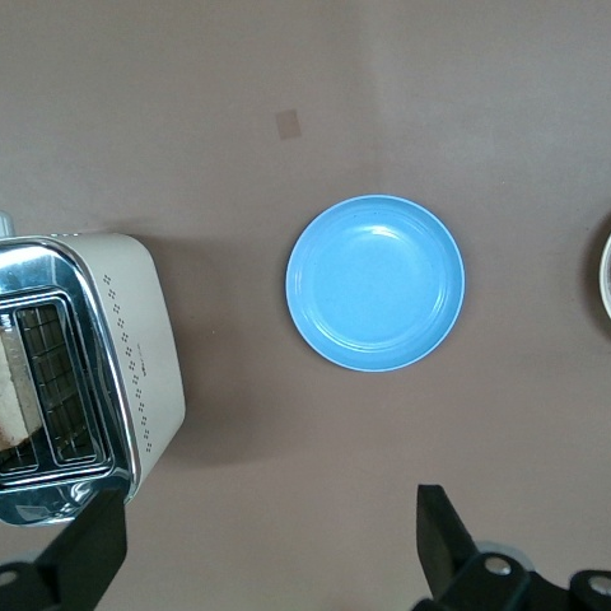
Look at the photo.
Operator: How wide must the gripper open to fit around the round blue plate? Answer in a sentence.
Robot: It measures about 20.0 cm.
